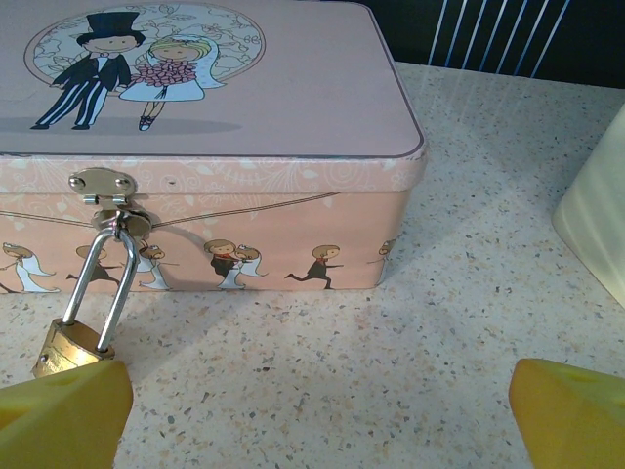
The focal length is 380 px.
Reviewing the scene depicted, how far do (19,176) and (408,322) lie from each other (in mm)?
175

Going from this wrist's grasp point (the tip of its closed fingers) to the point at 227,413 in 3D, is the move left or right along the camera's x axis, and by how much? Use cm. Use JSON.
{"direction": "left", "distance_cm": 3.8}

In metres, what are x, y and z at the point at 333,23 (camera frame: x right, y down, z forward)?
(0.012, -0.127, 0.225)

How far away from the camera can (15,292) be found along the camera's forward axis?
0.623ft

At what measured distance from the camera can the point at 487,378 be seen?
0.572ft

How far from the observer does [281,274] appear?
188 mm

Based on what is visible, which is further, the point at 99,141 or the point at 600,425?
the point at 99,141

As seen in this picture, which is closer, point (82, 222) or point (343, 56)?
point (82, 222)

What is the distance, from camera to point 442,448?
0.504ft

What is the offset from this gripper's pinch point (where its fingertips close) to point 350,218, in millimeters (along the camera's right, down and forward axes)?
(14, -43, 66)

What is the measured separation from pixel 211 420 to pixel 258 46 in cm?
18.2

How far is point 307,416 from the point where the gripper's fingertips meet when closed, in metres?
0.078

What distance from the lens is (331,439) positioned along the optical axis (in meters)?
0.154

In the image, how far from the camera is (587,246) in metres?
0.219

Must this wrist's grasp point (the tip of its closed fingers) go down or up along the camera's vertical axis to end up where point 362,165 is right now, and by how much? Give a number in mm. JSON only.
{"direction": "up", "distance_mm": 61}

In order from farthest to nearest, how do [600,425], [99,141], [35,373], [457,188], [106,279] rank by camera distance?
[457,188] → [106,279] → [35,373] → [99,141] → [600,425]

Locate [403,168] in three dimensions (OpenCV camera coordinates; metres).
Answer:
(0.033, -0.026, 0.142)

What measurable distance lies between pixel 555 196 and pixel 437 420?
0.615 feet

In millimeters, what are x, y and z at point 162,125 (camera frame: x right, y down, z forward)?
(-59, -44, 147)

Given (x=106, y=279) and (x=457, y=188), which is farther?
(x=457, y=188)

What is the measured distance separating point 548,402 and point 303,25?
21.9cm

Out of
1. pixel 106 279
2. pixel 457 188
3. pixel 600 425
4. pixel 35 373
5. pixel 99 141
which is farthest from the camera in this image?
pixel 457 188

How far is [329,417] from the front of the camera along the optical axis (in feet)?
0.524

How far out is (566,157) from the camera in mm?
295

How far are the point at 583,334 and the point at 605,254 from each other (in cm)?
4.9

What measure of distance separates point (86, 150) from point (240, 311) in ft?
0.324

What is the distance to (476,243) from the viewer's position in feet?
0.755
